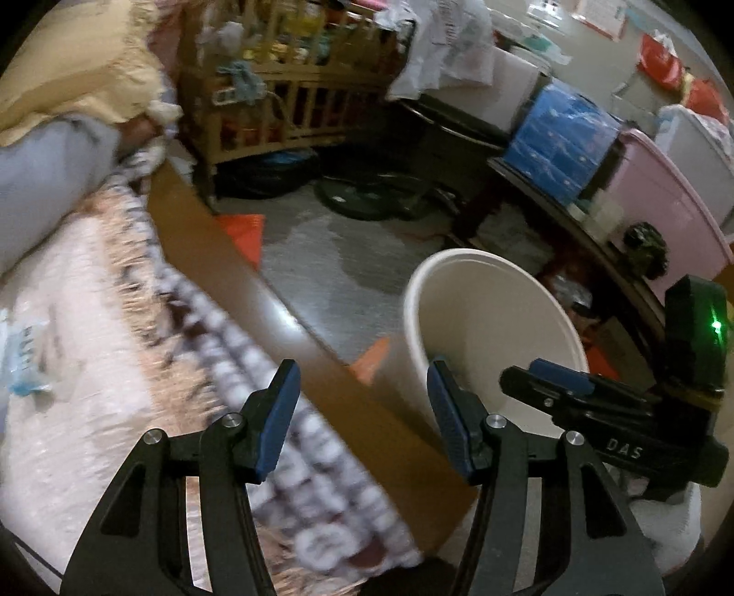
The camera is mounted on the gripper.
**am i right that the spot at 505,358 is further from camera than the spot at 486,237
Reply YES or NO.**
NO

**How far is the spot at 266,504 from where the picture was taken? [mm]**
120 mm

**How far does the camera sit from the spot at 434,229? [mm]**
1185 mm

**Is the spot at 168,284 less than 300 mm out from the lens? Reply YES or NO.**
YES

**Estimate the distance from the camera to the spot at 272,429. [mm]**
79 mm

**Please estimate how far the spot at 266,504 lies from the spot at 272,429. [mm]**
89 mm

